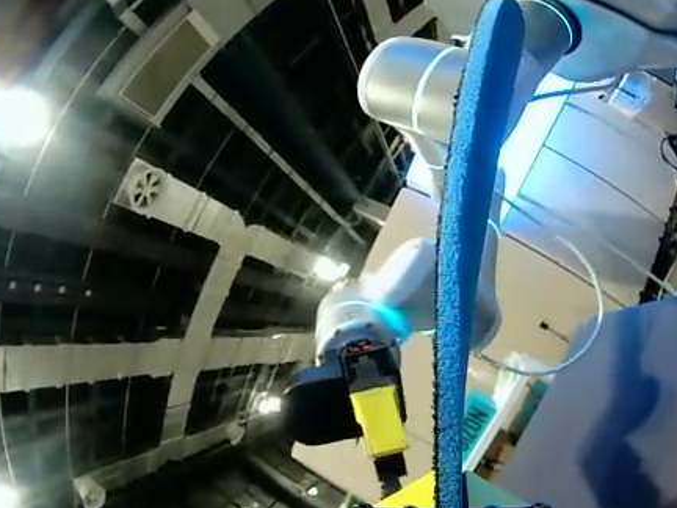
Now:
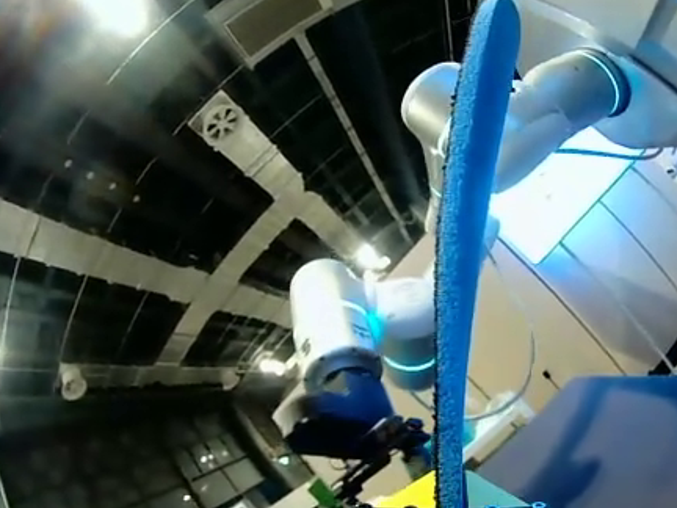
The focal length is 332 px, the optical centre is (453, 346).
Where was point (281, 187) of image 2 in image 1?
[222, 230]
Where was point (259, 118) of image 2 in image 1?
[182, 171]
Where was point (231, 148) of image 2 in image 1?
[162, 210]
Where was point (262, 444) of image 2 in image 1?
[287, 483]
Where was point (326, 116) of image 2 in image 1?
[246, 147]
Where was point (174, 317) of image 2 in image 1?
[162, 392]
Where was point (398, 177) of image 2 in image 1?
[333, 183]
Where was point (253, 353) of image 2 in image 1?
[248, 399]
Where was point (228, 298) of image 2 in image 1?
[207, 356]
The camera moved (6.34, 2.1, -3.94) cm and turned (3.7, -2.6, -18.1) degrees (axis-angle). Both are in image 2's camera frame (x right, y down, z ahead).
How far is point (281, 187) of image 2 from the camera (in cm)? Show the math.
In image 1: (222, 230)
Lens distortion: too large to triangulate
Depth ≈ 481.3 cm
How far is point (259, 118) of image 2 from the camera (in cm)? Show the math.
In image 1: (182, 171)
Lens distortion: too large to triangulate
Depth ≈ 364.1 cm
